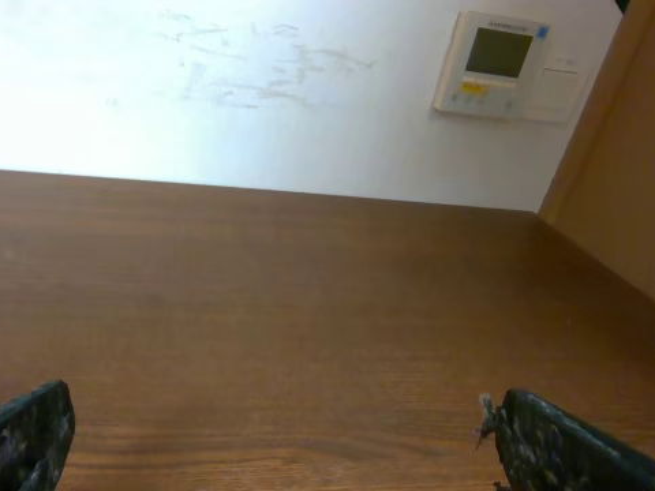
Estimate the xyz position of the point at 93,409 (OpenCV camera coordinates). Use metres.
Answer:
(-0.151, 0.106, 0.273)

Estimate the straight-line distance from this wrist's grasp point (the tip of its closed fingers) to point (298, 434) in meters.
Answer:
0.22

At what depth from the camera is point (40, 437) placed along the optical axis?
78 millimetres

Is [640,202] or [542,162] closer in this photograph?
[640,202]

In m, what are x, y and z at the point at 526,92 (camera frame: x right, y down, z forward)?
(0.281, -0.218, 0.651)

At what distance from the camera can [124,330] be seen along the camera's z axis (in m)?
0.34

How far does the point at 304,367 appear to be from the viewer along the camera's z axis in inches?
13.65

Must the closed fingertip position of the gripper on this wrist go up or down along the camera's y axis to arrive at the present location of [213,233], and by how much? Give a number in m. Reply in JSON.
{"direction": "up", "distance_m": 0.048}

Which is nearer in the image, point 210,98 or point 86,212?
point 86,212

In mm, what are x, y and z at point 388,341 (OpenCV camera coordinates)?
(53, 84, 395)

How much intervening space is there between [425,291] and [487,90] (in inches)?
12.90

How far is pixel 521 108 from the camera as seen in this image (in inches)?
26.09

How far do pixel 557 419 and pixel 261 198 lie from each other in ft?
1.81

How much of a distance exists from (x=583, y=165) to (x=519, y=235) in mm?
154

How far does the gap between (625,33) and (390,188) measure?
0.37 m

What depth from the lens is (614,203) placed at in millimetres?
646

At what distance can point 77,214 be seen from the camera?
0.48 m

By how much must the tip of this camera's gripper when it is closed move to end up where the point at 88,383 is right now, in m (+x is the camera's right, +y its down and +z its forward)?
(-0.155, 0.060, 0.194)

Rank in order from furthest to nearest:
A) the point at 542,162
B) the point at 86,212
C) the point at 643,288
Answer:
the point at 542,162
the point at 643,288
the point at 86,212

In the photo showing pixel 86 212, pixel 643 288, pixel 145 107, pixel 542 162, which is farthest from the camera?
pixel 542 162

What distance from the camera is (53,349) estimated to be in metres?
0.31

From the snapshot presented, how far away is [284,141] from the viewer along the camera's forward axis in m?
0.61

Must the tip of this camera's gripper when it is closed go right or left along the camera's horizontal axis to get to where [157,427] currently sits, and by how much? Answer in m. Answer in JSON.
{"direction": "left", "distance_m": 0.100}

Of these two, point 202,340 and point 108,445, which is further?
point 202,340

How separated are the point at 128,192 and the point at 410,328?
15.05 inches

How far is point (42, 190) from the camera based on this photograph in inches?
20.09

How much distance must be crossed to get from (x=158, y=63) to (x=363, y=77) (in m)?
0.26
